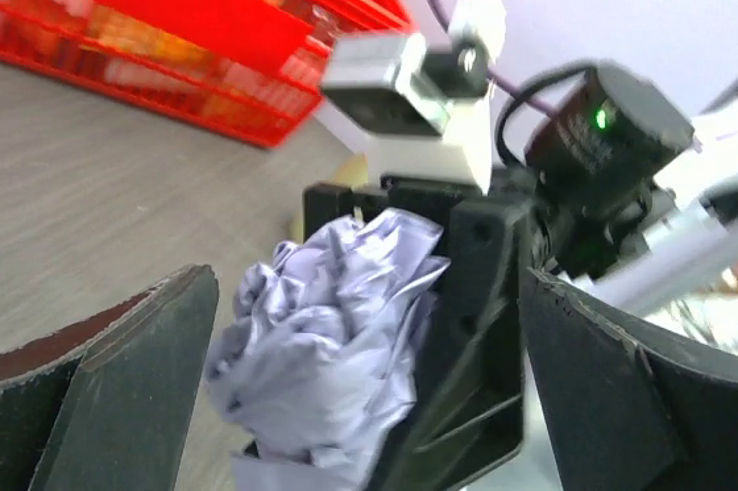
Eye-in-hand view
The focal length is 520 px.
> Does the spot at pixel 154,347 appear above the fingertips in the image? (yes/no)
No
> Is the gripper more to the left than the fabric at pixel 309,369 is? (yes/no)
No
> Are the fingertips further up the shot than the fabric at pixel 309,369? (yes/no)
Yes
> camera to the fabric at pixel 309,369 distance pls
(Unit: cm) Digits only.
15.5
